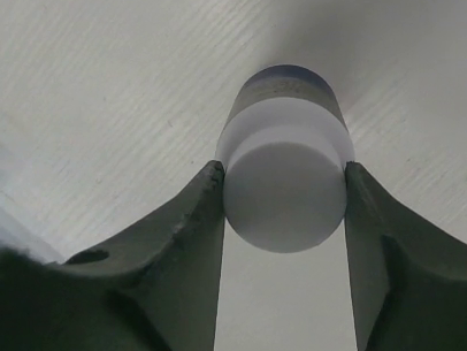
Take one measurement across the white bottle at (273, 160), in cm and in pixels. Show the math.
True span ~ 4.4 cm
Edges: (224, 167), (352, 149)
Apparent span = sqrt((352 - 224)**2 + (167 - 149)**2) = 129 px
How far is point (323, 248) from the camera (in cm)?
25.4
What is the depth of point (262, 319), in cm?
27.2
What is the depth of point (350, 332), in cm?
27.1
